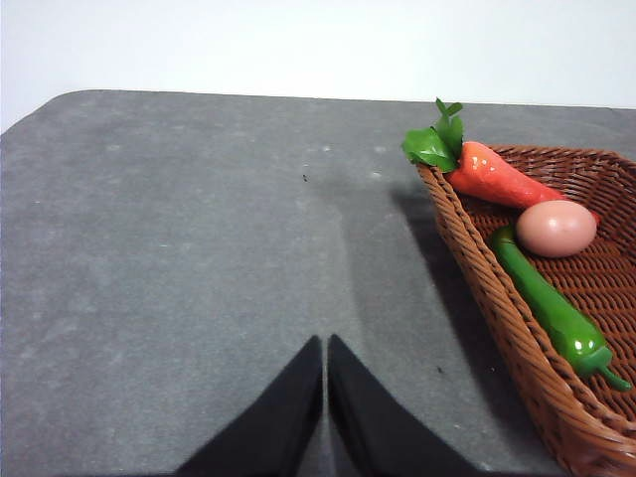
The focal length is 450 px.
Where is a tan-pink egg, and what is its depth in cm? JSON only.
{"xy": [556, 228], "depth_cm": 33.4}
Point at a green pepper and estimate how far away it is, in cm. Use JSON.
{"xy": [552, 313], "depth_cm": 25.8}
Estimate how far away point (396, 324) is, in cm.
30.3
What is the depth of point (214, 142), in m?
0.543
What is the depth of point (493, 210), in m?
0.407
